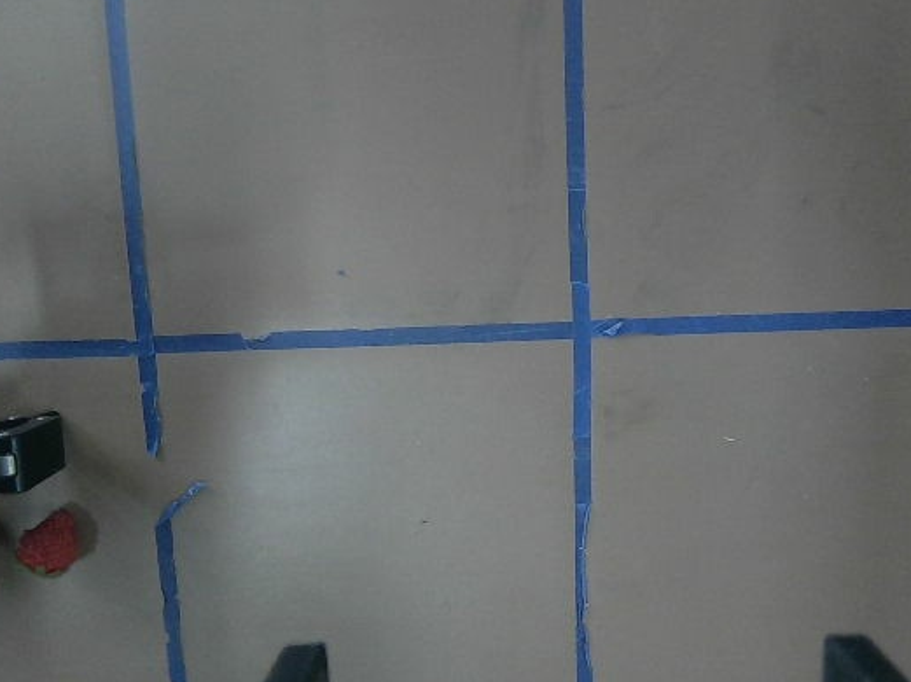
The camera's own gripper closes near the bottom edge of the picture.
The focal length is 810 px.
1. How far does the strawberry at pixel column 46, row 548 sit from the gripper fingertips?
Something like 39.2 cm.
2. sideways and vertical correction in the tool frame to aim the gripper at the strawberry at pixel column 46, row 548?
The gripper should go 27.0 cm left and 7.1 cm down.
